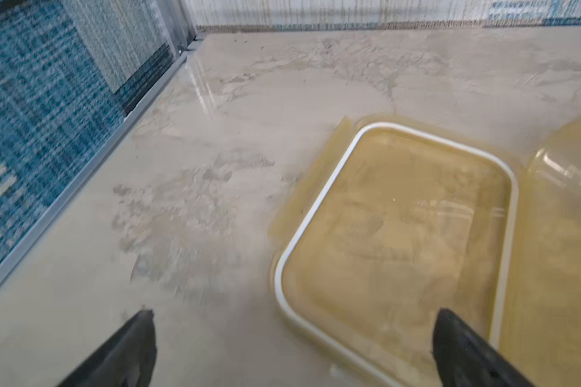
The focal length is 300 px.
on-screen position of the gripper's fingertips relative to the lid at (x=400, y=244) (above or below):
below
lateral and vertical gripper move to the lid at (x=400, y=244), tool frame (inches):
right 2.6, down 1.8
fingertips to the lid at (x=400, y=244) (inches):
4.6
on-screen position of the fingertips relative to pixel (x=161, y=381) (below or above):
above
